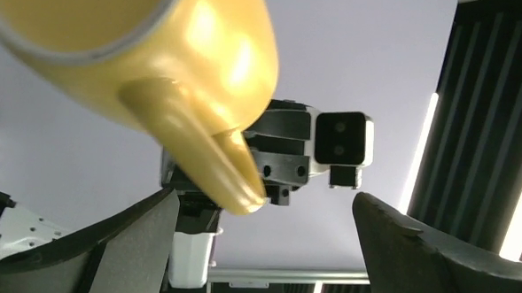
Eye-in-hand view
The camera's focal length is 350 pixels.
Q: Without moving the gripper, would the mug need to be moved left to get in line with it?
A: no
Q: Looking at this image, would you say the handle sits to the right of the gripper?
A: no
